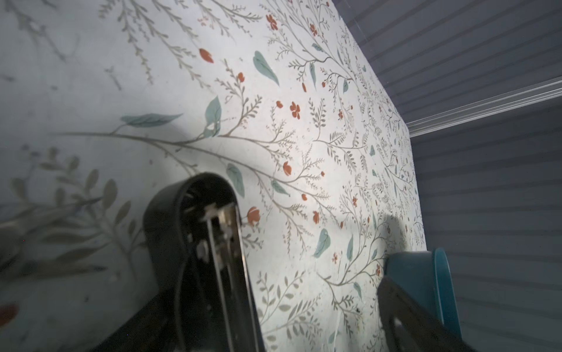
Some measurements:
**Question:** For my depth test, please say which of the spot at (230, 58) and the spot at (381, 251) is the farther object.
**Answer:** The spot at (381, 251).

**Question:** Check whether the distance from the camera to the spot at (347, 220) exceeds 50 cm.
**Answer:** No.

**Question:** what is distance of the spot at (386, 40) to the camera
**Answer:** 43.5 cm.

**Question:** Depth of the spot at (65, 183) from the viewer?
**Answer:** 7.5 cm.

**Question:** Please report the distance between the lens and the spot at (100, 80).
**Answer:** 8.8 cm.

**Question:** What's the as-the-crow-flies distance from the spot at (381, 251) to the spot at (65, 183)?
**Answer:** 35.0 cm.

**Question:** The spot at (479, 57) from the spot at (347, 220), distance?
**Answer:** 53.9 cm.

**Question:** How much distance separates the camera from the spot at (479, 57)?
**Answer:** 46.0 cm.

